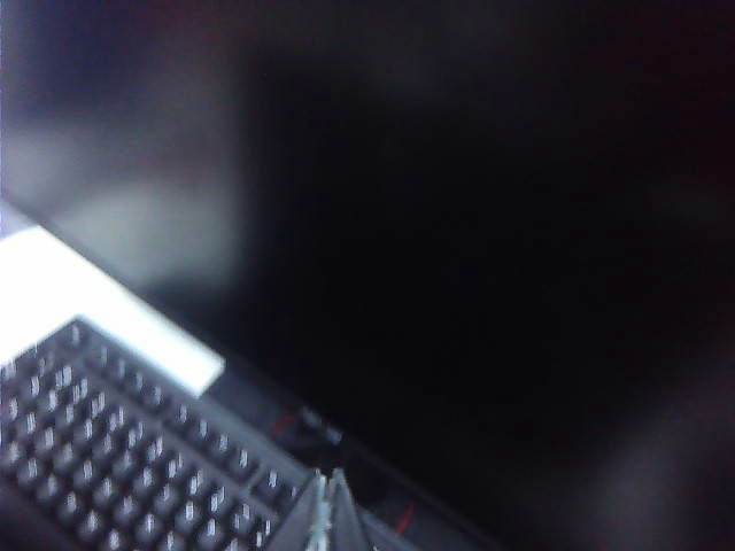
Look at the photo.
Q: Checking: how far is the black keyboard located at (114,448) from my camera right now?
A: 35.3cm
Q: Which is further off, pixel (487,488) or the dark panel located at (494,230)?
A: pixel (487,488)
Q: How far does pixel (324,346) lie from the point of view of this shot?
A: 23.7cm
